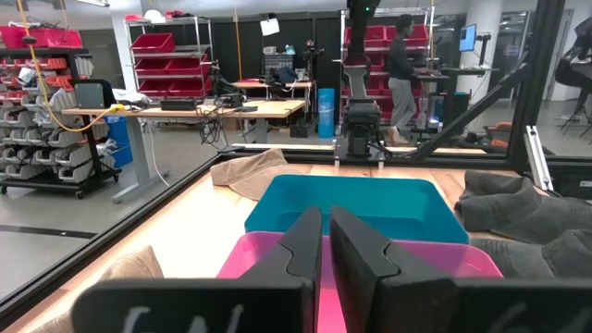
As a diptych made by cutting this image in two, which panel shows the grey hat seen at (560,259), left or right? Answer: Right
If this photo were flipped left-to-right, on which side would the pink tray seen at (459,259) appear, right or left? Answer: Left
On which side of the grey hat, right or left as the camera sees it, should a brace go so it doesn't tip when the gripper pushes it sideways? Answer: Right
